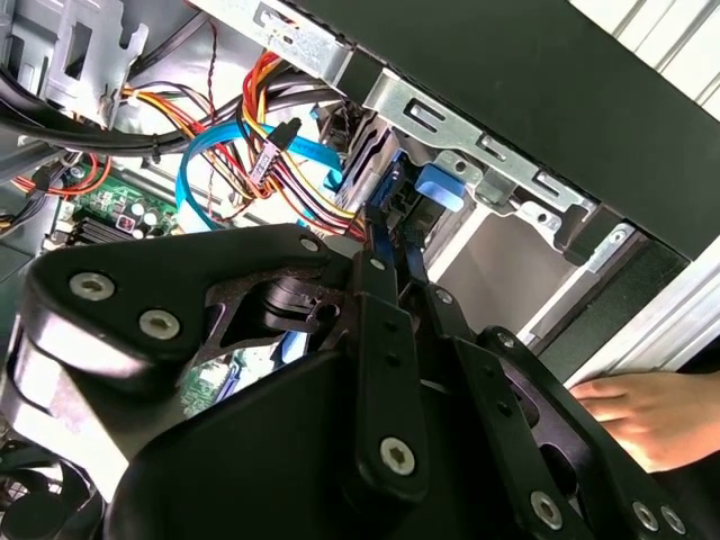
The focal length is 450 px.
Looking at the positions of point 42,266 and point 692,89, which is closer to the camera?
point 42,266

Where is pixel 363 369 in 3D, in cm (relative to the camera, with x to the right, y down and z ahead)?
(0.1, 1.8, 7.8)

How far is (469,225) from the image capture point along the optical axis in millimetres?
163

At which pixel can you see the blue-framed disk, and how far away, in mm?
[434,186], 147 mm

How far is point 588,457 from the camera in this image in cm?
9.1

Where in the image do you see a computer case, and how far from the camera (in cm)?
[539,78], 12.1 cm

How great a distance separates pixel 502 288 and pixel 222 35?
21.9 cm

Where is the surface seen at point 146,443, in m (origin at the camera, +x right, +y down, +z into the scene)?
(-0.029, 0.024, 0.061)

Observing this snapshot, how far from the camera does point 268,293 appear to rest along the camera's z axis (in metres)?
0.107

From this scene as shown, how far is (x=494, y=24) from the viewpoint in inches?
4.50

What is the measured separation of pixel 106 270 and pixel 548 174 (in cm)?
12.4

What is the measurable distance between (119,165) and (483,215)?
25.3 centimetres

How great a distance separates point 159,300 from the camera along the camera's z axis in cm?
7.2

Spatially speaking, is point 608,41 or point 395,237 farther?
point 395,237

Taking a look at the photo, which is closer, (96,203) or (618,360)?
(96,203)

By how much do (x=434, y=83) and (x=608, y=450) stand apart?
3.86 inches

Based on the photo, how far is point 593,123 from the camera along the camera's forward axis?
127 millimetres

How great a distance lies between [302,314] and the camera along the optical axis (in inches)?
4.43

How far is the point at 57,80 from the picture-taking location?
0.731ft
